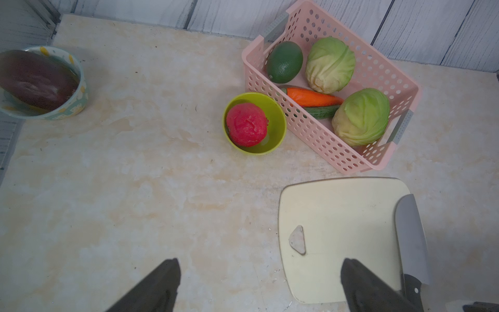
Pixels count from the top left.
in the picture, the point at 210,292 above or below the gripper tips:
Below.
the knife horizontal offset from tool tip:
Right by 300 millimetres.
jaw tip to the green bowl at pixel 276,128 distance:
254 millimetres.
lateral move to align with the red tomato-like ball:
Left by 12 millimetres.
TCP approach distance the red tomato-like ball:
213 millimetres.
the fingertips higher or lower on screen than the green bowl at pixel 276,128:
Lower.
